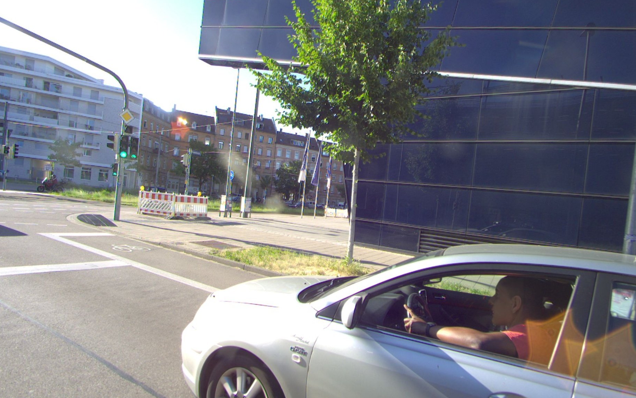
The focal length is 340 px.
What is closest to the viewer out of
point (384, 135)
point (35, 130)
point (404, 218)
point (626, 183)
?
point (384, 135)

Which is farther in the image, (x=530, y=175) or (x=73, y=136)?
(x=73, y=136)

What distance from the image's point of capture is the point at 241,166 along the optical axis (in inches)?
2959

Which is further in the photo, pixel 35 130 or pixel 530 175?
pixel 35 130

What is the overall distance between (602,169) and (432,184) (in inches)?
166

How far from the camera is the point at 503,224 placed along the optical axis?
991 centimetres

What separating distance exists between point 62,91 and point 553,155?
252 ft

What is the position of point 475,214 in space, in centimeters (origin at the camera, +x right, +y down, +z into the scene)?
(473, 44, 1034)

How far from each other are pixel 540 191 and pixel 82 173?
75.0 metres

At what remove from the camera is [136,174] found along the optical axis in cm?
7072

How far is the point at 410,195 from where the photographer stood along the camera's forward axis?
11366 mm

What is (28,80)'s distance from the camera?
61.7 meters

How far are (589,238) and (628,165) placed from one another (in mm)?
1920

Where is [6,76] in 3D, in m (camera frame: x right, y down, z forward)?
(-55.24, -20.87, 60.64)

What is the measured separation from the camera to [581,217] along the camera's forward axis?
29.7ft

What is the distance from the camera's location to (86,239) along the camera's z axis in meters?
8.57

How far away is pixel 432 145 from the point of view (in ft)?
36.5

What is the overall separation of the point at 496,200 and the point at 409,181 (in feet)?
8.53

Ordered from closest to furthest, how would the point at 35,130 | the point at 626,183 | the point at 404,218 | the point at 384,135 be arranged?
the point at 384,135
the point at 626,183
the point at 404,218
the point at 35,130

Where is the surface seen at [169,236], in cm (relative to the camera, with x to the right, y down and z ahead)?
(-454, 110, 1033)

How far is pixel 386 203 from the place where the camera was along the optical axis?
11.8 meters

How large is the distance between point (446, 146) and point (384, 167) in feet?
6.89

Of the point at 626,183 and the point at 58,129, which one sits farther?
the point at 58,129
